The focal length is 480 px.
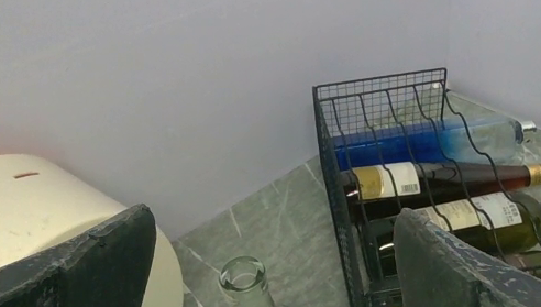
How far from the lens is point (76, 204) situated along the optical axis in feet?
1.36

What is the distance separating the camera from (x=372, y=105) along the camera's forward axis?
80.3 cm

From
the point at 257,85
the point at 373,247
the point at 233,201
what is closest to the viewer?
the point at 373,247

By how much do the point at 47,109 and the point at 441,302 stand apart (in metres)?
0.51

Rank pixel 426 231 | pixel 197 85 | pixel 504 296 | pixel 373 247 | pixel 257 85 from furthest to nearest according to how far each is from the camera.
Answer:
1. pixel 257 85
2. pixel 197 85
3. pixel 373 247
4. pixel 426 231
5. pixel 504 296

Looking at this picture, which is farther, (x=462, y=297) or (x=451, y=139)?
(x=451, y=139)

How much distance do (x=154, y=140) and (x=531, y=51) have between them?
0.63 metres

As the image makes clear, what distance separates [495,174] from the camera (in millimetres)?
623

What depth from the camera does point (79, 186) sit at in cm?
46.5

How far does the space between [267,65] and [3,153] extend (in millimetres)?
343

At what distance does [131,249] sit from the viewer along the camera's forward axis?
128 millimetres

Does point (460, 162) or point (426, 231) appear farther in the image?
point (460, 162)

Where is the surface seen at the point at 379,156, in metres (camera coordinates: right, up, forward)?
(0.157, -0.005, 0.675)

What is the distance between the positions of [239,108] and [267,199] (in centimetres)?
15.4

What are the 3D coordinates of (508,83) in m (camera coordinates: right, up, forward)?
(0.431, 0.127, 0.837)

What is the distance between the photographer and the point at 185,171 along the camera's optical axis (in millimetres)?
658

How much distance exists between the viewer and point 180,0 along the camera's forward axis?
1.827 ft

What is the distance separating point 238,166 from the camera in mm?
711

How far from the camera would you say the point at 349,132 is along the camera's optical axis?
778 millimetres

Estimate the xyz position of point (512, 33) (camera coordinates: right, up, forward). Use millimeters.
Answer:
(413, 204, 788)

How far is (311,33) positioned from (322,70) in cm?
6.7

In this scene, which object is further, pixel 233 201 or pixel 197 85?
pixel 233 201

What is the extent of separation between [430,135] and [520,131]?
134 millimetres
